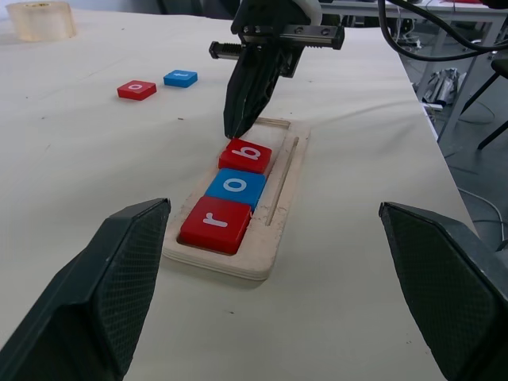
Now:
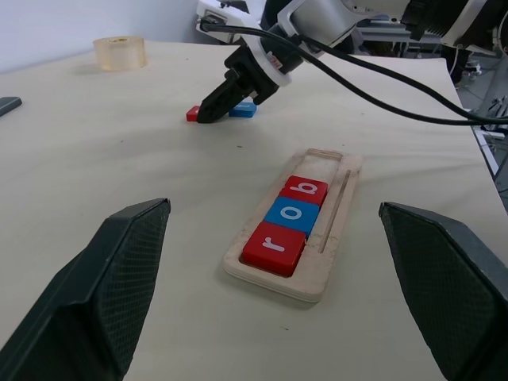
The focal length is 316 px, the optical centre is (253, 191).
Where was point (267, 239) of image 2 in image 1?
[209, 215]
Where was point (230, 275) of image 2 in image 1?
[168, 258]
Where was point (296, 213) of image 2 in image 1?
[240, 185]
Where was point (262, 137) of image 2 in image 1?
[205, 108]
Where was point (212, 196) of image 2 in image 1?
[148, 173]
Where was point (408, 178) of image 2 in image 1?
[357, 143]
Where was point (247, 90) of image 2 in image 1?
moved
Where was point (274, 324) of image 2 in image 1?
[217, 307]
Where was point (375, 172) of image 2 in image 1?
[324, 139]
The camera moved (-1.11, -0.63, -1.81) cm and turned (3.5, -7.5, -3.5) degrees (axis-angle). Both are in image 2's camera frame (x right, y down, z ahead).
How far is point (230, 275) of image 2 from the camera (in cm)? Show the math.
Match in image 1: (168, 258)
Lens distortion: small
Corrected for the turn = (168, 258) rotated by (-3.5, 7.5, 3.5) degrees = (206, 272)
Parallax in x = 206 - 230 = -24 px
Pixels from centre = 206 - 253 = -47 px
Depth = (focal length · move right - pixels from centre · move ahead) / parallax = (316 · (-1.11) - (-47) · (-1.81)) / (-24) = (-350.76 - 85.07) / (-24) = -435.83 / (-24) = 18.2 cm
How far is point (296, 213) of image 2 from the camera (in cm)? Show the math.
Match in image 1: (240, 185)
Lens distortion: small
Corrected for the turn = (240, 185) rotated by (-3.5, 7.5, 3.5) degrees = (281, 205)
Parallax in x = 281 - 296 = -15 px
Pixels from centre = 281 - 253 = 28 px
Depth = (focal length · move right - pixels from centre · move ahead) / parallax = (316 · (-1.11) - 28 · (-1.81)) / (-15) = (-350.76 - (-50.68)) / (-15) = -300.08 / (-15) = 20.0 cm
